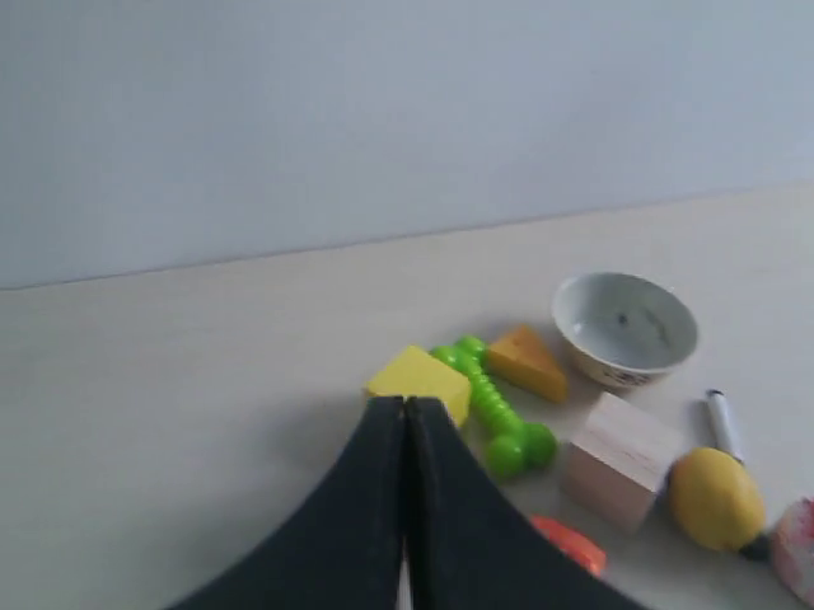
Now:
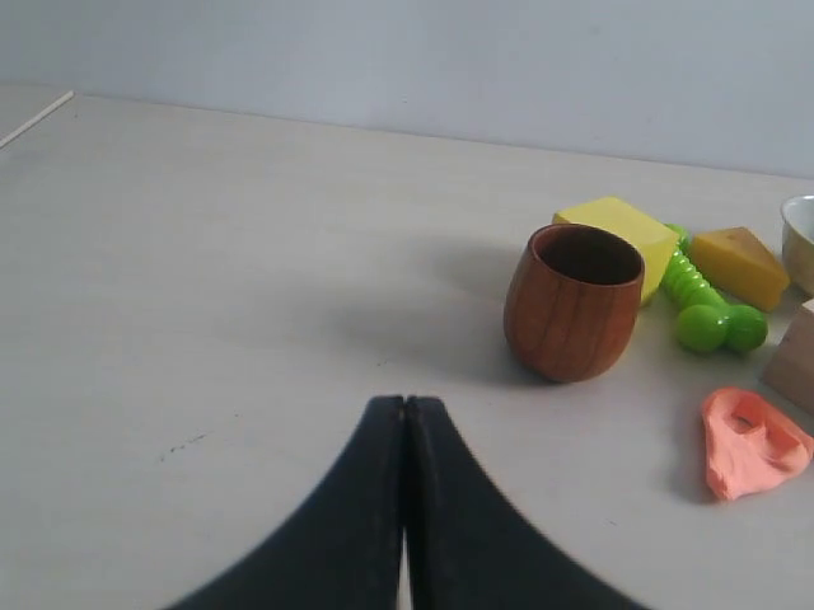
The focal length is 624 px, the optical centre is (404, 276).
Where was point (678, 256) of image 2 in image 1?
[478, 375]
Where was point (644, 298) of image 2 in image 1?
[457, 429]
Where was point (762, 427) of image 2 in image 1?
hidden
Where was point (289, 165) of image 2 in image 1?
[103, 353]
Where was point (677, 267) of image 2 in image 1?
[478, 391]
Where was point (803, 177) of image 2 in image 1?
[576, 218]
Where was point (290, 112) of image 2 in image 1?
[90, 276]
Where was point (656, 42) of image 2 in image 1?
[426, 148]
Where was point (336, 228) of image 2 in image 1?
[167, 429]
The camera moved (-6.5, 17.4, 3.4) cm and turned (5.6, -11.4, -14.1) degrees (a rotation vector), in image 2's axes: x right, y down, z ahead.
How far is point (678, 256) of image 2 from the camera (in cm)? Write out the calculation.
Match in image 1: (478, 375)
Lens distortion: small
With the camera's turn undone = (478, 375) rotated by (-5.6, 11.4, 14.1) degrees = (574, 476)
Parallax in y = 476 - 256 = 220 px
Pixels from centre = 476 - 276 = 200 px
Depth = (focal length · move down - pixels from centre · move ahead) / parallax = (624 · 17.4 - 200 · 3.4) / 220 = (10857.6 - 680) / 220 = 10177.6 / 220 = 46.3 cm
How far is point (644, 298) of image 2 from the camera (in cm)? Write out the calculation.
Match in image 1: (457, 429)
Lens distortion: small
With the camera's turn undone = (457, 429) rotated by (-5.6, 11.4, 14.1) degrees = (538, 526)
Parallax in y = 526 - 298 = 228 px
Pixels from centre = 526 - 276 = 250 px
Depth = (focal length · move down - pixels from centre · move ahead) / parallax = (624 · 17.4 - 250 · 3.4) / 228 = (10857.6 - 850) / 228 = 10007.6 / 228 = 43.9 cm
